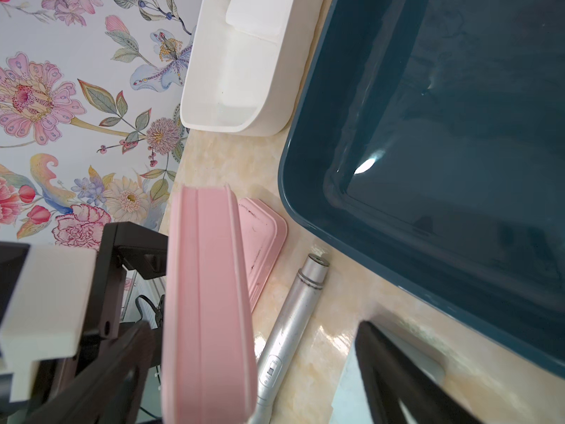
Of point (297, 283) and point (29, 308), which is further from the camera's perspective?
point (297, 283)

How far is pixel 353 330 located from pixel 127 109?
23.70 inches

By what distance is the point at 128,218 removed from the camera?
615 millimetres

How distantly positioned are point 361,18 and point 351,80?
49mm

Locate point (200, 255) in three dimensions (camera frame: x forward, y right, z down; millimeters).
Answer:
(84, -30, 15)

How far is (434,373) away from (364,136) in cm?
20.0

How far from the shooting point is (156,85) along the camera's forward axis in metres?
0.524

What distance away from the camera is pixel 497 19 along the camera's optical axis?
0.202 metres

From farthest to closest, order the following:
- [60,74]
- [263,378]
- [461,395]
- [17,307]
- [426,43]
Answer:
[60,74] > [263,378] > [426,43] > [461,395] > [17,307]

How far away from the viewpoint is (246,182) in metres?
0.386

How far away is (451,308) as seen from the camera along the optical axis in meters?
0.150

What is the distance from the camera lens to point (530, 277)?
18.0cm

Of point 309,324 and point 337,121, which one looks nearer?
point 337,121

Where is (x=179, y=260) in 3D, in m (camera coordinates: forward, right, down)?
(0.080, -0.037, 0.016)

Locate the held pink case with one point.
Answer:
(205,312)

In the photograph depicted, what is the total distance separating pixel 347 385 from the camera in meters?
0.211

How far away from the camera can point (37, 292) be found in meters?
0.066

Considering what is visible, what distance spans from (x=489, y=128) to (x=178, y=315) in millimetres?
246
